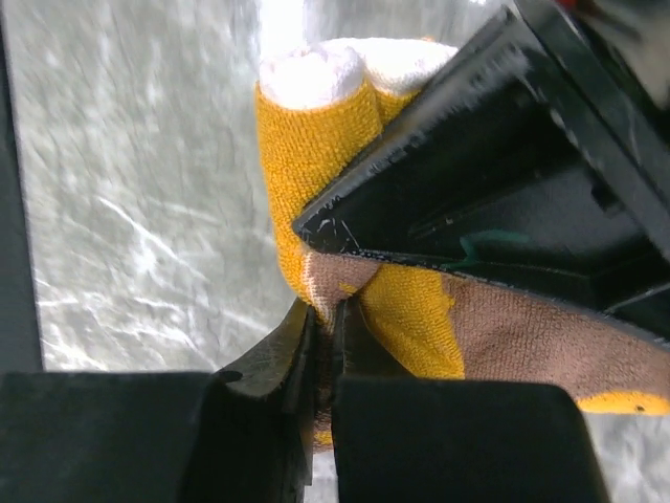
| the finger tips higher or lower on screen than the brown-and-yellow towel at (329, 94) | lower |
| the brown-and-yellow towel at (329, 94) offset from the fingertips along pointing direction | 12 mm |
